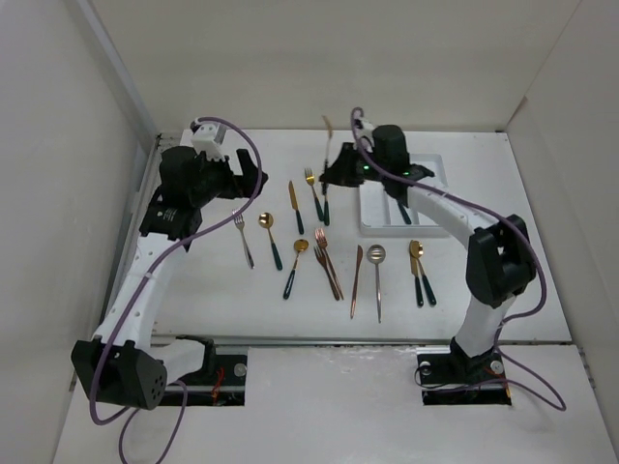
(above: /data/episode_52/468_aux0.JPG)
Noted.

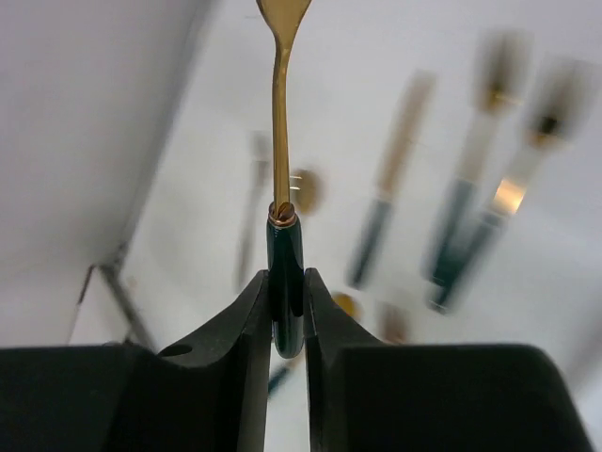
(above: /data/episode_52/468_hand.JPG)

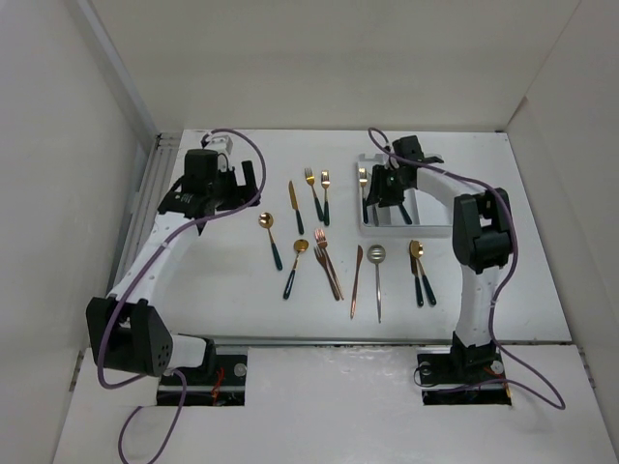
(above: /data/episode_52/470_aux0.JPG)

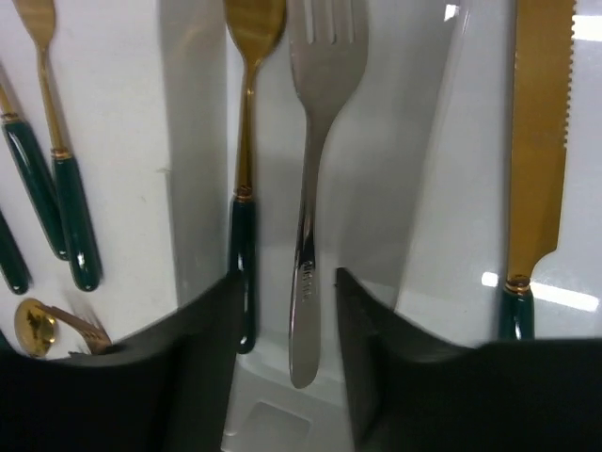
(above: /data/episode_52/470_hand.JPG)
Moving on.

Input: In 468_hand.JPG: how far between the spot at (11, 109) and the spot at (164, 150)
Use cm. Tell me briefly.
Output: That's roughly 21.7 centimetres.
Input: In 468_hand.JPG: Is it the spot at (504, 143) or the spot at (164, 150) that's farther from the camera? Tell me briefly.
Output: I'd go with the spot at (164, 150).
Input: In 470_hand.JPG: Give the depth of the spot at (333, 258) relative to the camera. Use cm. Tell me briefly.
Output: About 15.3 centimetres.
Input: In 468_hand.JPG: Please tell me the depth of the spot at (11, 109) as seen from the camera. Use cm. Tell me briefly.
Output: I'd estimate 54.2 centimetres.
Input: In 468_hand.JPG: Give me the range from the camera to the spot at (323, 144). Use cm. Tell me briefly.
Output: It's about 39.3 centimetres away.
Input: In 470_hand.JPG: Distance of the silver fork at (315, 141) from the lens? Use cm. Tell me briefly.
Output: It's 13.0 centimetres away.
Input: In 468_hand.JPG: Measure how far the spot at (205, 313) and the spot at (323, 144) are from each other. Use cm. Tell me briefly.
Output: Straight line: 27.1 centimetres.
